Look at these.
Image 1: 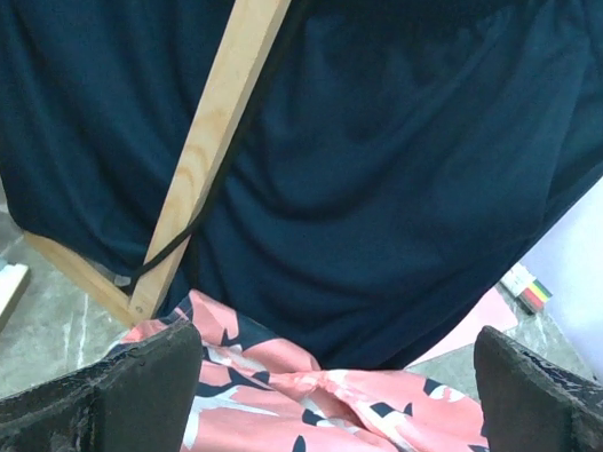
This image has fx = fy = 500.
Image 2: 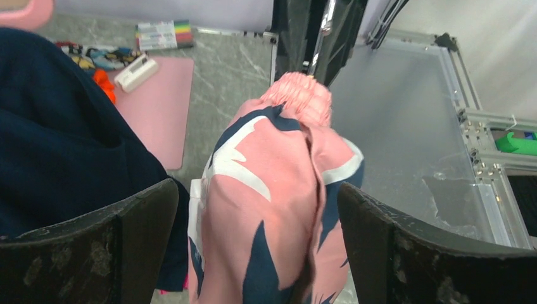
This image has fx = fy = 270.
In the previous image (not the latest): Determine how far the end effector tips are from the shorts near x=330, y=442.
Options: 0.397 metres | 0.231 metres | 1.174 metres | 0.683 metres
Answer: 0.231 metres
